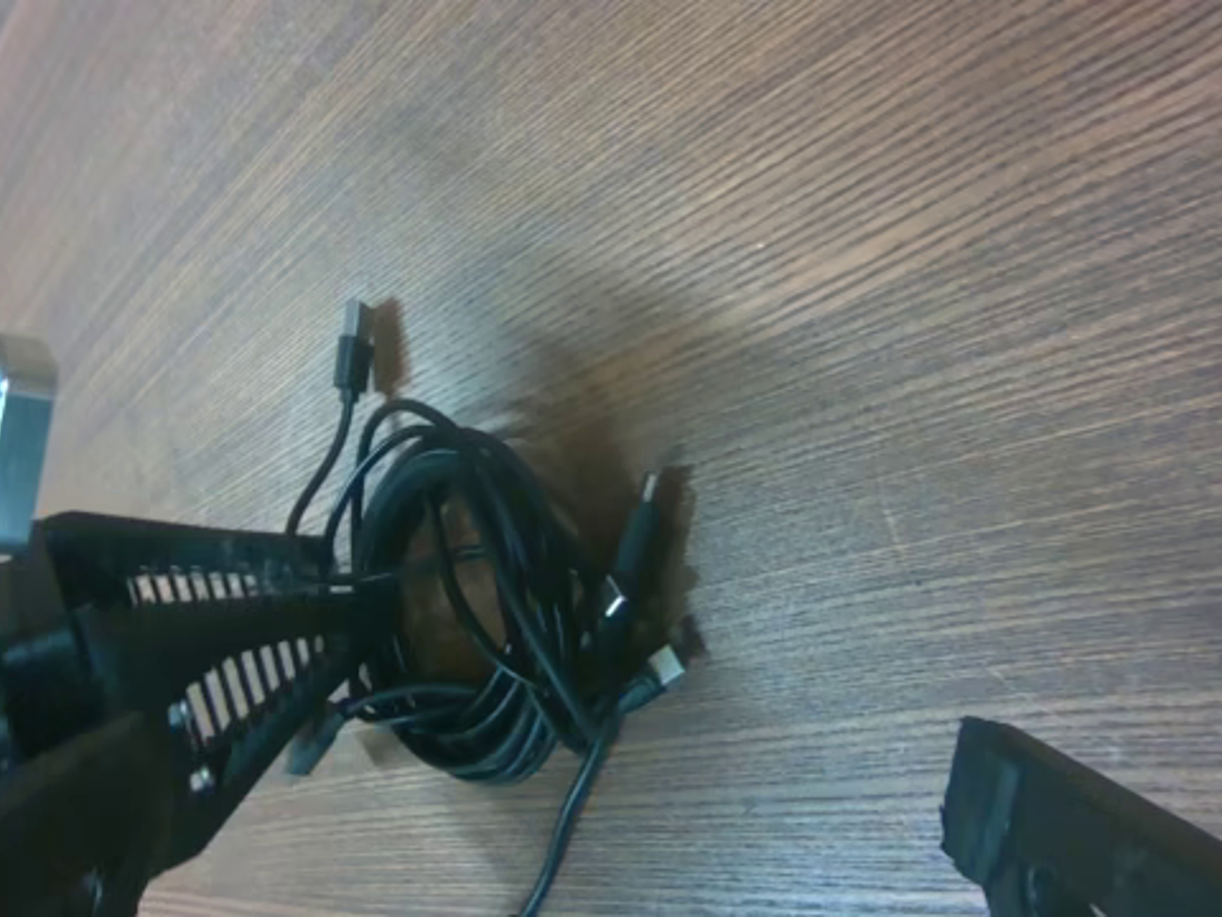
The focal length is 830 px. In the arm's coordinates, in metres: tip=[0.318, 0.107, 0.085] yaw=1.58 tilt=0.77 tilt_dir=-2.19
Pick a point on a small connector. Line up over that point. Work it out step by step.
Small connector: pixel (355, 357)
Where the gripper would land: (858, 626)
Error right in the image ≈ -0.161 m
Error up in the image ≈ 0.064 m
Image right, in the arm's axes = (cos(yaw), sin(yaw)) = (cos(1.58), sin(1.58)) = (-0.009, 1.000)
Image up, in the arm's axes = (-sin(yaw), cos(yaw)) = (-1.000, -0.009)
Move = error right · image right + error up · image up = -0.161 · (-0.009, 1.000) + 0.064 · (-1.000, -0.009) = (-0.063, -0.162) m
Target = tip + move = (0.318, 0.107) + (-0.063, -0.162) = (0.255, -0.055) m
Length of the move = √((-0.063)² + (-0.162)²) = 0.174 m
Lined up before moving (within 0.02 m)? 0.174 ≥ 0.02, so no
